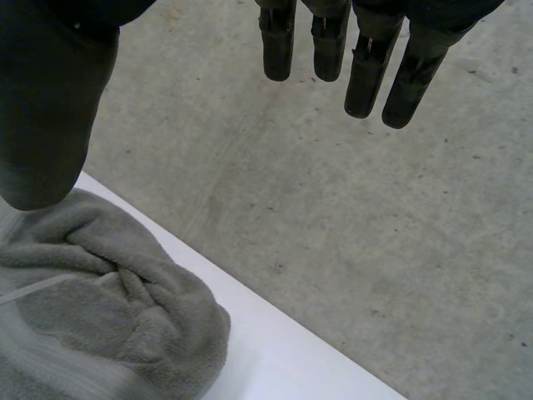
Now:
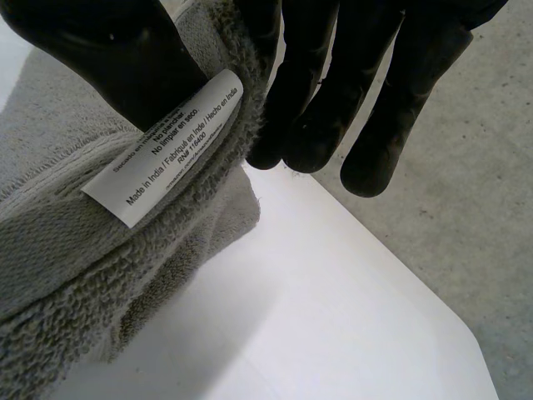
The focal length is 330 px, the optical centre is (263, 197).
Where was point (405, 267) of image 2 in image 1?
[369, 377]
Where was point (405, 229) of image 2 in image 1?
[361, 333]
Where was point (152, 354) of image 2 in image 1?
out of view
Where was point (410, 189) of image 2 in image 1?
[356, 290]
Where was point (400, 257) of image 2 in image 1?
[362, 363]
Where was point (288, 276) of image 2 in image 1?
out of view
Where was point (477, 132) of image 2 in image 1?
[407, 225]
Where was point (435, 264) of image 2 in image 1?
[400, 365]
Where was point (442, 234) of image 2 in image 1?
[399, 332]
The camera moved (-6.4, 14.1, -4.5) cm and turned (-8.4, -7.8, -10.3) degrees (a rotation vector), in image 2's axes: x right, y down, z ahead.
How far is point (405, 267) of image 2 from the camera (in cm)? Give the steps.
Same point in image 1: (369, 377)
Lens distortion: small
Without the rotation = (369, 377) rotated by (8.4, 7.8, 10.3) degrees = (382, 344)
Disparity in y = 344 - 267 = 77 px
Pixels from centre = 344 - 197 = 147 px
Depth = (focal length * move down - pixels from centre * move ahead) / disparity = (330 * 14.1 - 147 * (-4.5)) / 77 = (4653 - (-661.5)) / 77 = 5314.5 / 77 = 69.0 cm
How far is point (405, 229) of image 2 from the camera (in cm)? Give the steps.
Same point in image 1: (361, 333)
Lens distortion: small
Without the rotation = (361, 333) rotated by (8.4, 7.8, 10.3) degrees = (383, 303)
Disparity in y = 303 - 229 = 74 px
Pixels from centre = 303 - 197 = 106 px
Depth = (focal length * move down - pixels from centre * move ahead) / disparity = (330 * 14.1 - 106 * (-4.5)) / 74 = (4653 - (-477)) / 74 = 5130 / 74 = 69.3 cm
